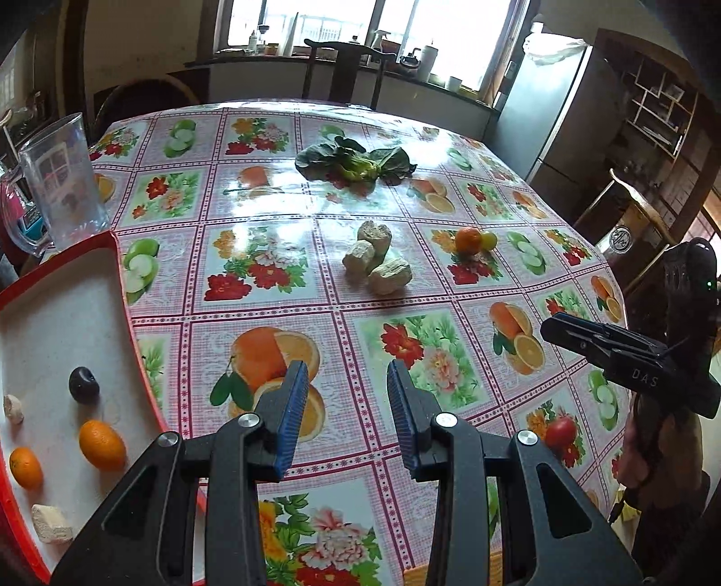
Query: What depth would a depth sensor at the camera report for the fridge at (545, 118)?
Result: 96.4 cm
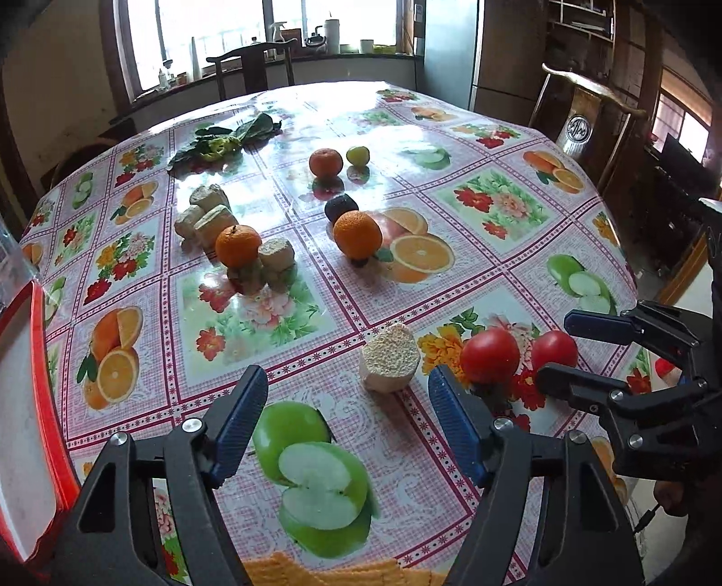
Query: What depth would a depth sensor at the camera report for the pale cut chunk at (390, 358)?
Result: 12.2 cm
